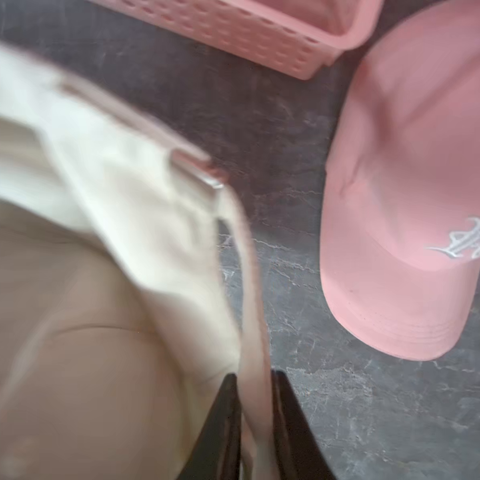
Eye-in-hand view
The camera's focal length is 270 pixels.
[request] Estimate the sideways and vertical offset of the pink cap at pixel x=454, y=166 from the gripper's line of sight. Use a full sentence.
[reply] The end effector points straight at the pink cap at pixel x=454, y=166 after shifting 122 millimeters to the right and 49 millimeters up.
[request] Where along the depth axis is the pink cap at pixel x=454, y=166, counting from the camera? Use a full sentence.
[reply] Measured from the camera, the pink cap at pixel x=454, y=166 is 164 millimeters away.
